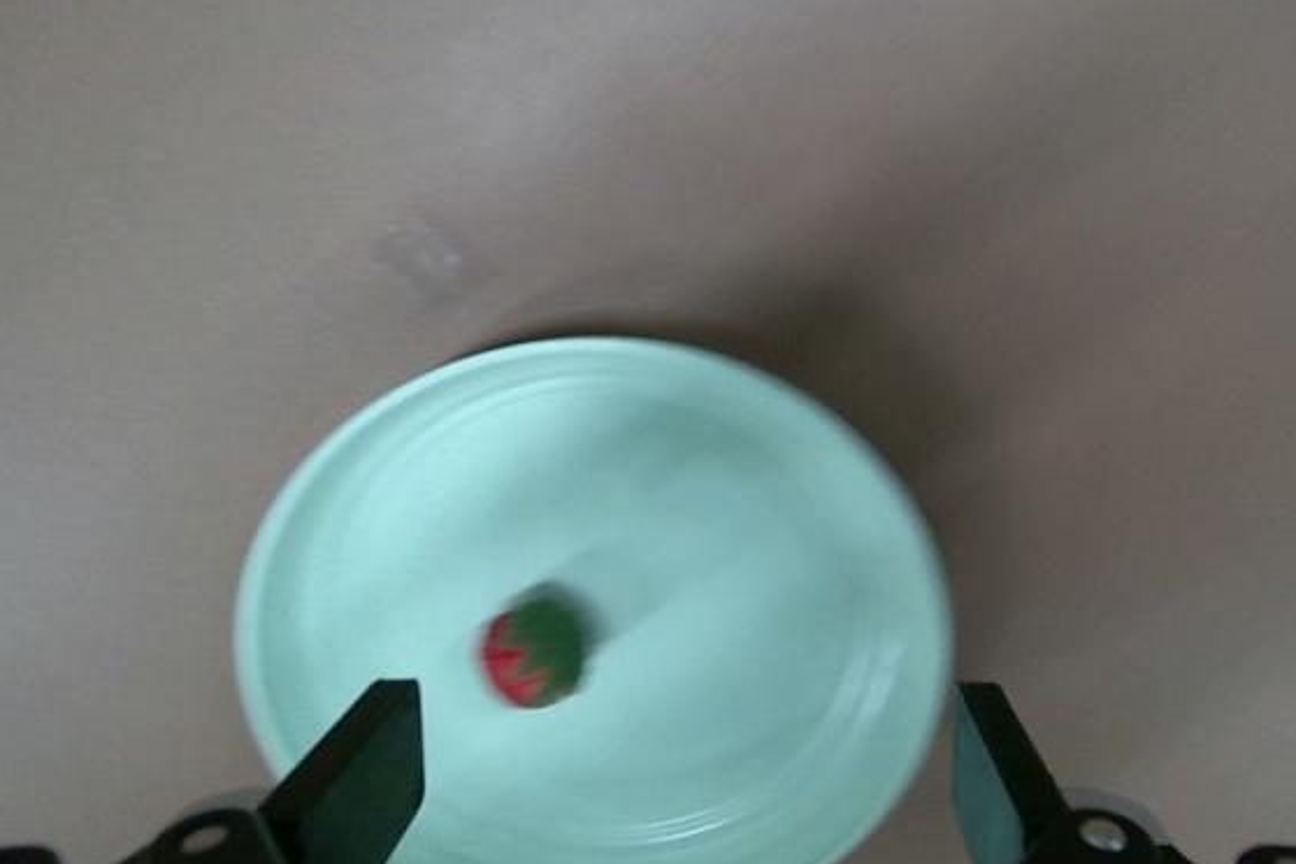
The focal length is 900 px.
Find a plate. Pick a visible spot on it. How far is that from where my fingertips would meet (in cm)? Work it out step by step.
Where the fingertips would meet: pixel (691, 701), depth ~ 16.4 cm
Plate: pixel (742, 493), depth ~ 26.1 cm
Forward = object depth - fingertip depth = 26.1 - 16.4 = 9.7 cm
Right of the fingertips ~ 0.9 cm
Down from the fingertips ~ -2.4 cm
Distance = sqrt(forward**2 + right**2 + down**2) = sqrt(9.7**2 + 0.9**2 + (-2.4)**2) = 10.0 cm
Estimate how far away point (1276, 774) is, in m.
0.307
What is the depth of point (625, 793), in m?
0.287
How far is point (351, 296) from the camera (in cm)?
24.5
